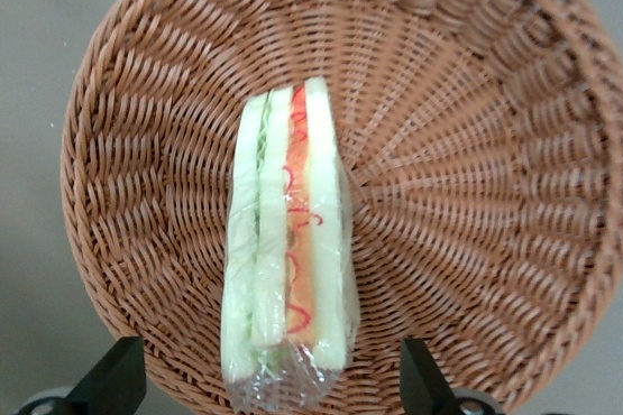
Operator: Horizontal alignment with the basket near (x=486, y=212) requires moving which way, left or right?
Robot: right
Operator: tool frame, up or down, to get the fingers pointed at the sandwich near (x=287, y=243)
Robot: up
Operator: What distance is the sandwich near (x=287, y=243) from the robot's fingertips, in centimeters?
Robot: 3.9 centimeters
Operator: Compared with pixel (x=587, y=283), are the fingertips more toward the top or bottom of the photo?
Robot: bottom
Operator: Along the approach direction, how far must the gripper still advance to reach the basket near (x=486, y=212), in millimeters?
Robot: 96 millimeters
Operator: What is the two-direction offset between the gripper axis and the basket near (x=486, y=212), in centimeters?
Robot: 11.7 centimeters right, 3.3 centimeters up
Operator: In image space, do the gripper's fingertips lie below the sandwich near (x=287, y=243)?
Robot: yes
